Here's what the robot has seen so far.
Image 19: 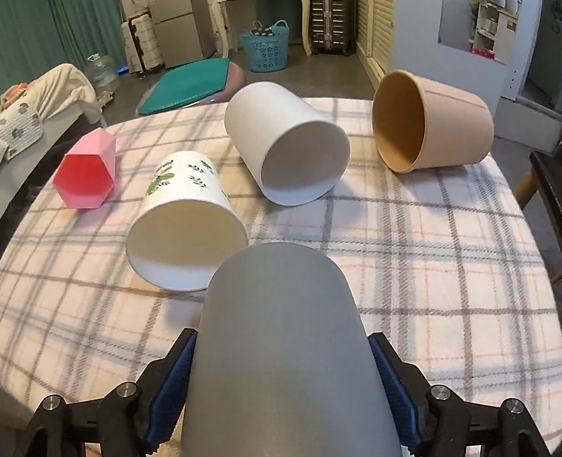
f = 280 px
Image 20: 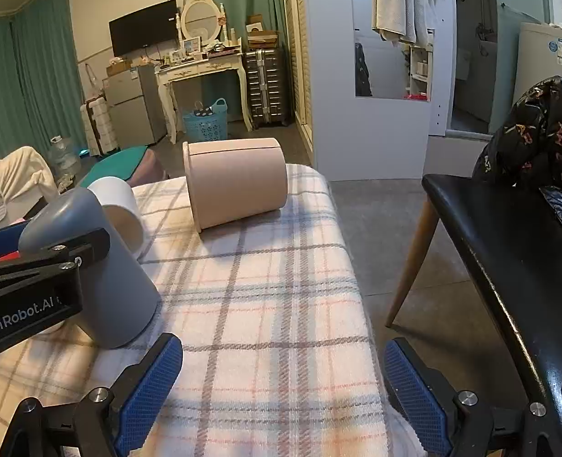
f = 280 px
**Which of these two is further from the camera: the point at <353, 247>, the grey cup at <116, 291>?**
The point at <353, 247>.

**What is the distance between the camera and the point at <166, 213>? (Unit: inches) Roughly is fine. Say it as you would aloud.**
Twelve inches.

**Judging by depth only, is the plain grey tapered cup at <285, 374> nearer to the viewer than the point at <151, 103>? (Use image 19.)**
Yep.

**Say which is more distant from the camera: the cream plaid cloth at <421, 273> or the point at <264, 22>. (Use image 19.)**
The point at <264, 22>.

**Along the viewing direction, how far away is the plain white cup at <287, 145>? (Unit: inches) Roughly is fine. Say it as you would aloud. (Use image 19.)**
Seven inches.

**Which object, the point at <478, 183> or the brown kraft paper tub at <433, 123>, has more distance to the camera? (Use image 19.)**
The point at <478, 183>.

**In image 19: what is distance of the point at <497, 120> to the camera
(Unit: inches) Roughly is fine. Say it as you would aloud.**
Forty-three inches.

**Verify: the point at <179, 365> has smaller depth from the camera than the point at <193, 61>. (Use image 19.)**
Yep.

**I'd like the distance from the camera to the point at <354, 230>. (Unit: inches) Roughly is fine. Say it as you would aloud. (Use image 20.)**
Forty-four inches.

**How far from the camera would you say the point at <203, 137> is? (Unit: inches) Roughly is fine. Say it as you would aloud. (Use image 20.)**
Seventy-six inches.

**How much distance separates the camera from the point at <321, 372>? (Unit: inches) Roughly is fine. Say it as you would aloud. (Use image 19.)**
Three inches.

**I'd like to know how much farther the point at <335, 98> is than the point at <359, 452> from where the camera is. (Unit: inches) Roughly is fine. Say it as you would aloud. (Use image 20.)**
Forty-two inches.

